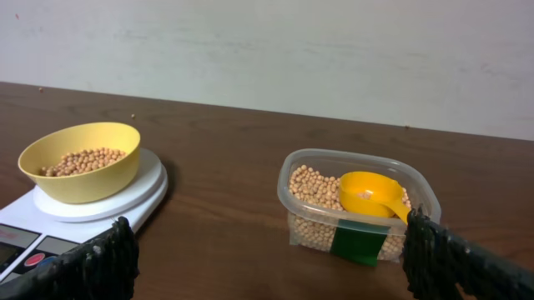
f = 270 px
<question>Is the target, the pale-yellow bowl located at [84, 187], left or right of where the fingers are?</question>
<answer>Left.</answer>
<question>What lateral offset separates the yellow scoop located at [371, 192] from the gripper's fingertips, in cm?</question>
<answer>Right: 11.7 cm.</answer>
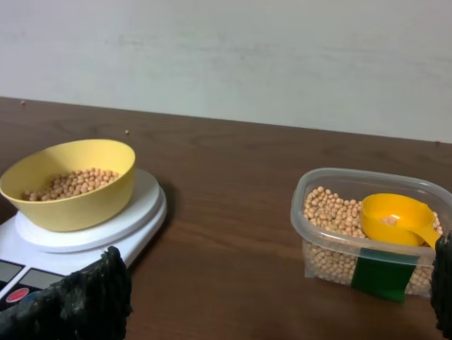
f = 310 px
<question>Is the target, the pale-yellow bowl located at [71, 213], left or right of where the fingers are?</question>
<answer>Left.</answer>
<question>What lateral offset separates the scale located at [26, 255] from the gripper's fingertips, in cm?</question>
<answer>Left: 23.6 cm.</answer>
